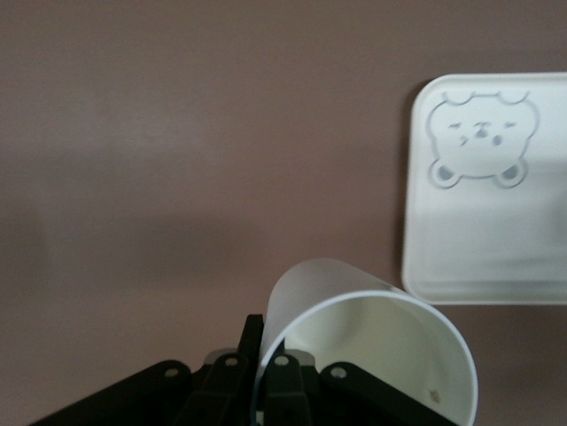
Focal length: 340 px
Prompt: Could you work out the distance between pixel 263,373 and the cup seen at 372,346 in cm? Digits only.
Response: 8.7

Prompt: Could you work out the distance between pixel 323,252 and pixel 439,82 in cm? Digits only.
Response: 19.4

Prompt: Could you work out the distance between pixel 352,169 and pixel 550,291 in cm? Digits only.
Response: 24.3

